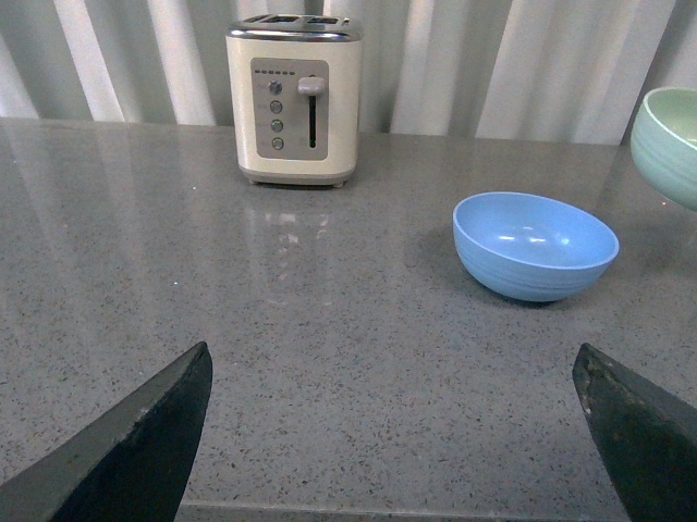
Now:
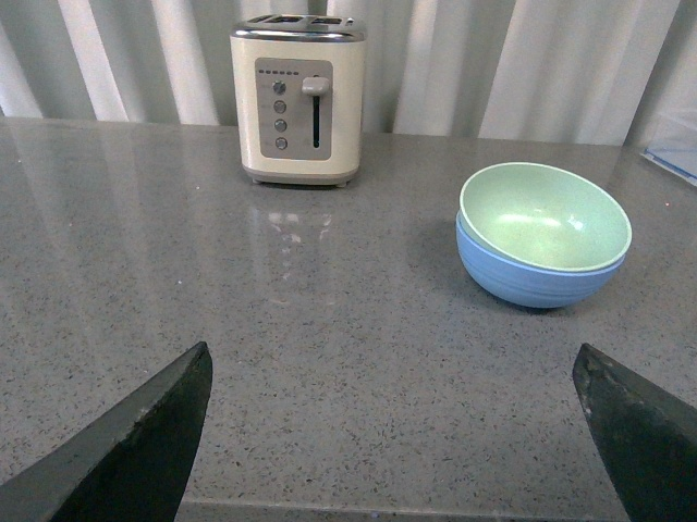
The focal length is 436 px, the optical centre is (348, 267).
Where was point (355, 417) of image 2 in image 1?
[351, 418]
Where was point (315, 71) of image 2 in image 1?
[311, 71]
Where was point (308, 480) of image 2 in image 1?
[304, 481]
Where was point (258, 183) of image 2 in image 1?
[255, 183]
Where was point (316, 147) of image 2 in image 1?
[312, 147]
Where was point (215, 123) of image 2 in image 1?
[211, 123]
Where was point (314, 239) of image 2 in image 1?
[310, 240]
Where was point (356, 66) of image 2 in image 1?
[352, 66]
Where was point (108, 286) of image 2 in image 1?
[103, 287]
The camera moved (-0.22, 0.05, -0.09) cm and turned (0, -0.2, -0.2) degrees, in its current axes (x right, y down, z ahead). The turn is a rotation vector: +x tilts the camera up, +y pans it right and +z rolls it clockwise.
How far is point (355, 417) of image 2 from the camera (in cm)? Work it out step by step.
Same point in image 1: (351, 418)
Lens distortion: small
Without the rotation = (351, 418) rotated by (0, 0.2, 0.2) degrees = (352, 418)
Parallax in x = 352 − 355 = -3 px, too small to triangulate
Depth by eye ≈ 26.5 cm
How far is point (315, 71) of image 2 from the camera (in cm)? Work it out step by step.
Same point in image 1: (311, 71)
Lens distortion: small
Without the rotation = (311, 71) rotated by (0, 0.2, 0.2) degrees = (313, 71)
Parallax in x = 313 − 315 = -2 px, too small to triangulate
Depth by eye ≈ 46.8 cm
